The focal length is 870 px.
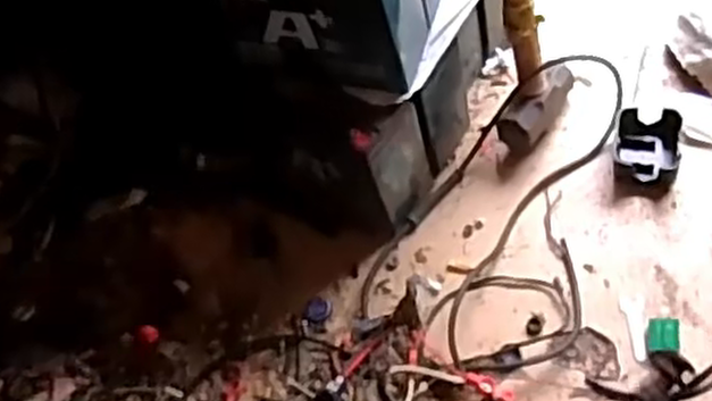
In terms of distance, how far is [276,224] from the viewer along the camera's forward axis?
969 mm

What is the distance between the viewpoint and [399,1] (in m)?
0.824

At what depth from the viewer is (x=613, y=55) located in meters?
1.008

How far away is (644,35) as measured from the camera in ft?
3.299

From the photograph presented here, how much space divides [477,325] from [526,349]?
5.5 cm

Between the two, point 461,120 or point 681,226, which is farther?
point 461,120

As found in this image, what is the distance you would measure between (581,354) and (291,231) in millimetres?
337

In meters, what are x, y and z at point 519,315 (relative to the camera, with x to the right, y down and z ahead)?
(0.166, 0.115, 0.867)

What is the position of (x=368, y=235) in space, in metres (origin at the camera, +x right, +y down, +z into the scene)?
(0.016, 0.036, 0.933)

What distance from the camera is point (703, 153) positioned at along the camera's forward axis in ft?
2.981

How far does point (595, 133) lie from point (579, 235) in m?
0.128

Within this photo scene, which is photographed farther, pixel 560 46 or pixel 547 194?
pixel 560 46

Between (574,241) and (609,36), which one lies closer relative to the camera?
(574,241)

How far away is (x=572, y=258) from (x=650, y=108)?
0.660ft

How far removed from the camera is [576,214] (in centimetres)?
90.8

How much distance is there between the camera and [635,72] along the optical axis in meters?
0.980

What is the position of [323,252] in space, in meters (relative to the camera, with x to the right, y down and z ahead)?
(-0.031, 0.054, 0.943)

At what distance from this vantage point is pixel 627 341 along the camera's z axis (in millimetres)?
834

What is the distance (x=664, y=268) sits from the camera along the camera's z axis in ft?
2.823

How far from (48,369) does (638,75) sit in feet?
2.316

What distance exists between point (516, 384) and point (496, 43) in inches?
15.85
